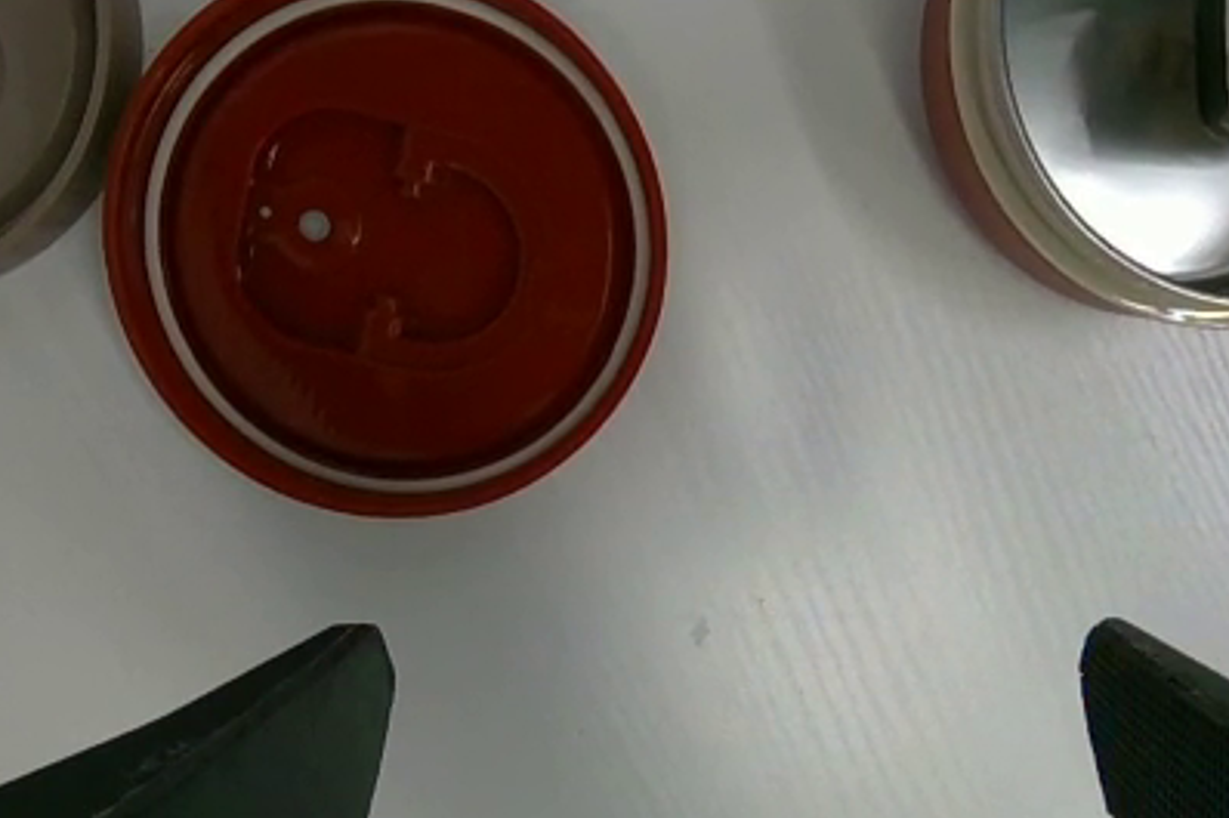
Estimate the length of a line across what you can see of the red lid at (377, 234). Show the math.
Real size ≈ 11.8 cm
Opposite edges: (106, 234), (665, 234)
Size in the image = 665 - 106 = 559 px
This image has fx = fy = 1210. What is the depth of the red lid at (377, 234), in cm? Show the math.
Distance = focal length * real size / size in the image = 1210 * 11.8 / 559 = 25.5 cm
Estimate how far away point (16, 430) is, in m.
0.27
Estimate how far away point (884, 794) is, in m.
0.30
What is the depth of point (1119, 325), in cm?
28.4
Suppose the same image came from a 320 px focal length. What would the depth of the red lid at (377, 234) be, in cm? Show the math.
Distance = focal length * real size / size in the image = 320 * 11.8 / 559 = 6.8 cm
